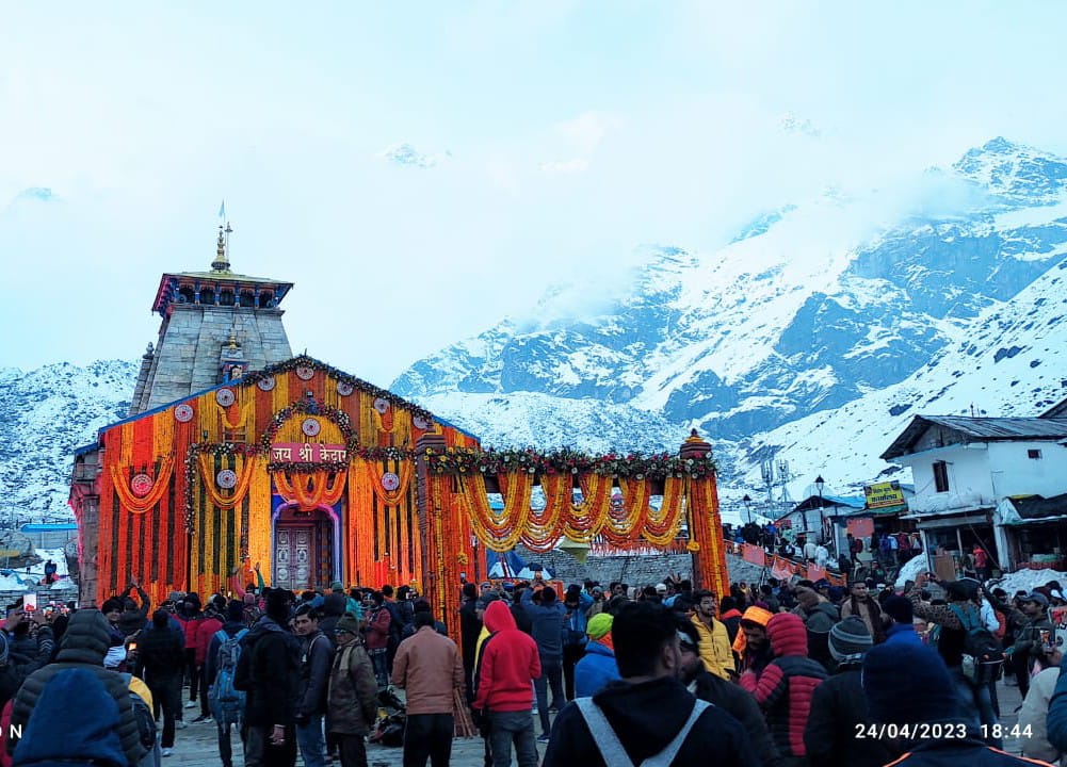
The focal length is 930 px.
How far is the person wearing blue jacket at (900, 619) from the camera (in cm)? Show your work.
Endpoints: (901, 595), (901, 643)
Actual span ≈ 31.1 cm
Apparent span = 643 - 595 = 48 px
Distance from the camera = focal length · actual span / apparent span = 930 · 31.1 / 48 = 602.6 cm
